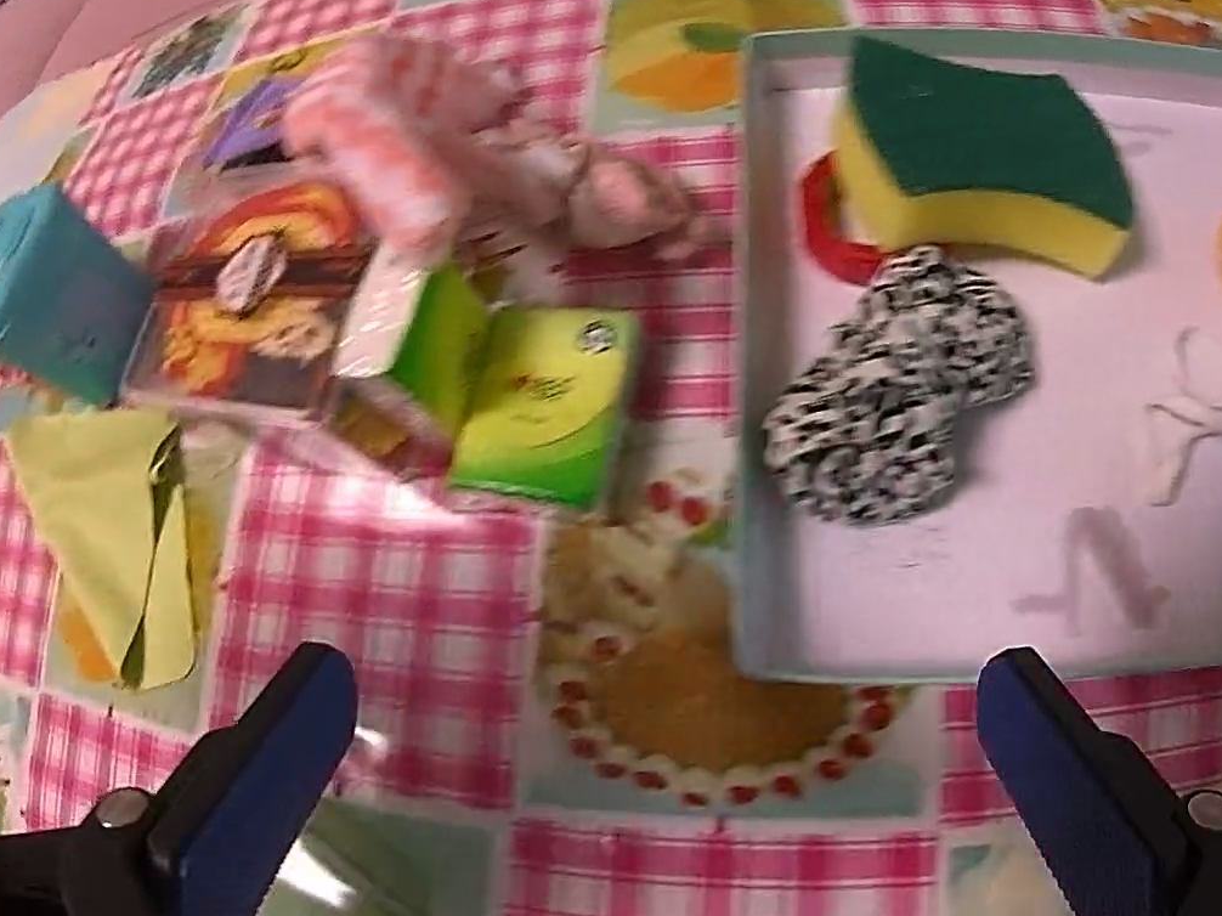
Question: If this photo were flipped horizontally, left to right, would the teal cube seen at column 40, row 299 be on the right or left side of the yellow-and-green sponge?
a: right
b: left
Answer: a: right

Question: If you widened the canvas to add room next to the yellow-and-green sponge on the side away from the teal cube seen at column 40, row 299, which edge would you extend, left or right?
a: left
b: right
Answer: b: right

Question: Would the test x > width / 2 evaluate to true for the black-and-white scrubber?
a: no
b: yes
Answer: b: yes

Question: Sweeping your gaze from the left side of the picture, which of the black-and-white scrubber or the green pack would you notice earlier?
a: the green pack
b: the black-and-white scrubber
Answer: a: the green pack

